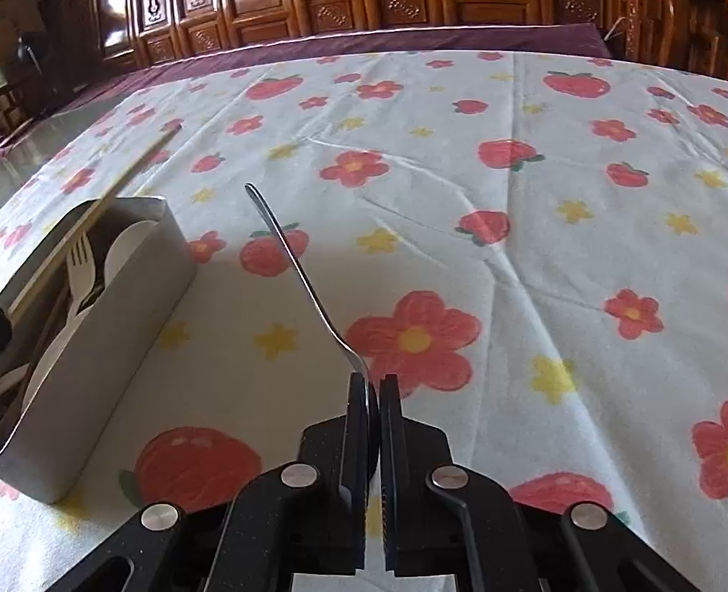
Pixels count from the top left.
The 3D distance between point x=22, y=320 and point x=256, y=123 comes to 321 mm.
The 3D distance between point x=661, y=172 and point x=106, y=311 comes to 407 mm.
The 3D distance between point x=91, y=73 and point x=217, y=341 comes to 1945 mm.
